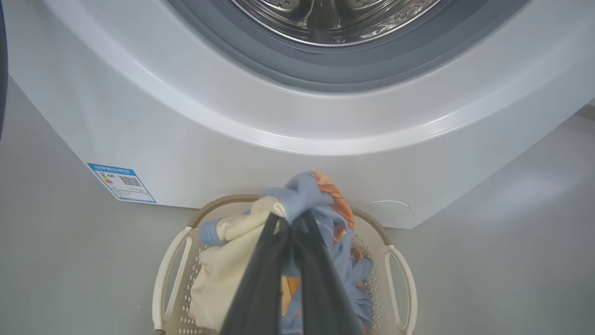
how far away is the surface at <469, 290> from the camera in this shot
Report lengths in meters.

Approximately 0.452 meters.

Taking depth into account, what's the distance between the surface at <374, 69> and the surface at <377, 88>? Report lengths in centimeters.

Approximately 2.0 centimeters.

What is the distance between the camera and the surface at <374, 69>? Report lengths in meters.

Approximately 0.224 meters.

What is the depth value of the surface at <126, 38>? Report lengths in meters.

Approximately 0.186 meters.

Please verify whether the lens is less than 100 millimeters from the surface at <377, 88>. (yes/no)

No.

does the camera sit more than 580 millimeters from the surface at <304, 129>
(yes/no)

No.

